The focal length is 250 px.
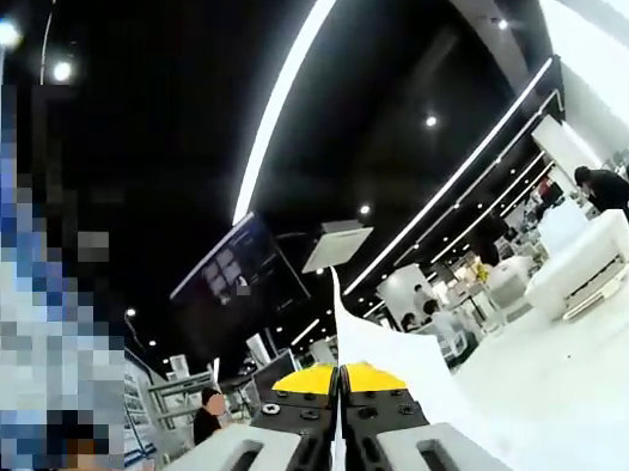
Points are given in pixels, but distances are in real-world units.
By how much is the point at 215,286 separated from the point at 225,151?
5.329ft

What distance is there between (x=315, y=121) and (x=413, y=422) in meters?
2.424

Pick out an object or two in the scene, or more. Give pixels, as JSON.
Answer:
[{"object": "white machine", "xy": [582, 260]}]

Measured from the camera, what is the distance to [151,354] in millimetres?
4324

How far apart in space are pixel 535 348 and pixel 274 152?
240.3cm

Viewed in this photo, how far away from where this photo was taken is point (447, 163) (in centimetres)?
342.0

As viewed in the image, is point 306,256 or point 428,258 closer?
point 306,256

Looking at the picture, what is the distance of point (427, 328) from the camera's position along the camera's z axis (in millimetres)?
2629

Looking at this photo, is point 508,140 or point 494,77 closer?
point 494,77

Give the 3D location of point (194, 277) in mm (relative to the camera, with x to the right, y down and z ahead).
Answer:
(-482, 161, 917)

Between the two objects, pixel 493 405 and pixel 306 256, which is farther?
pixel 306 256

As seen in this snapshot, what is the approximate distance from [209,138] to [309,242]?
195.9 cm

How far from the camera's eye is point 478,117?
276.8 centimetres

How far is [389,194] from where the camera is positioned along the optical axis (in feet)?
11.660

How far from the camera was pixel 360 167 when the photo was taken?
9.581ft

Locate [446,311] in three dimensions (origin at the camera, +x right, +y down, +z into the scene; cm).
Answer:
(166.1, 95.3, 277.5)

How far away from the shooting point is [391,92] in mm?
2169

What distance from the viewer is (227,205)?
8.524ft
